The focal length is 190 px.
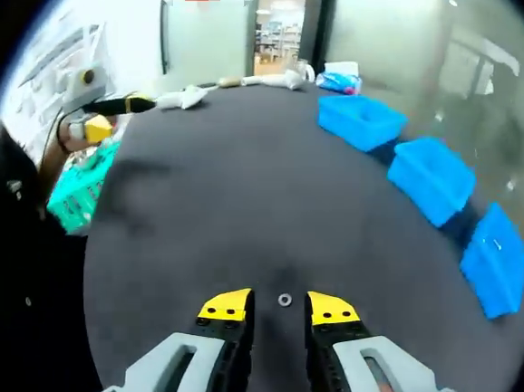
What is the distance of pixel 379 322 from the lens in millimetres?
109

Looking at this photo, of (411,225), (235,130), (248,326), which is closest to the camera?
(248,326)

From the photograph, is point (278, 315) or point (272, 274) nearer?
point (278, 315)

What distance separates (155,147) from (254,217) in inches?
8.84

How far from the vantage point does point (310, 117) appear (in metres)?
0.35

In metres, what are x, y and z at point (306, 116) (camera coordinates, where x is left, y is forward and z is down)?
(-0.085, 0.355, -0.161)

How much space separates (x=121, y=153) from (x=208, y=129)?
0.578 ft

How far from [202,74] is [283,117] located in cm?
143.1

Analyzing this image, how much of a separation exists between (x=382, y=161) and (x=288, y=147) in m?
0.15

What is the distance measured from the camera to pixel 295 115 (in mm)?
356

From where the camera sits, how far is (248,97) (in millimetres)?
430

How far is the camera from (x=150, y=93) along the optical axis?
1.30 m

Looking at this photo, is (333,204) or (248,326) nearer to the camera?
(248,326)

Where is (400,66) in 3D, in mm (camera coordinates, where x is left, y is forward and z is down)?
(-374, 335, -371)

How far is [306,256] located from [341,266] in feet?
0.11

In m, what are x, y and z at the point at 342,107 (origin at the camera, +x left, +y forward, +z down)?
(-0.154, 0.327, -0.178)

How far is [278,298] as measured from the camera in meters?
0.13

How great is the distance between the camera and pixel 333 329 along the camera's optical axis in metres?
0.06

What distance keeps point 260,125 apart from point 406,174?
0.806ft

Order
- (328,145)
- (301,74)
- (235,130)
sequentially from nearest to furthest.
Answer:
(328,145)
(235,130)
(301,74)

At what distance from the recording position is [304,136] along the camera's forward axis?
0.30 metres

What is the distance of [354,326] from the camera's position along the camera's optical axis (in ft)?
0.20

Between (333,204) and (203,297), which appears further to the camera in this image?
(333,204)
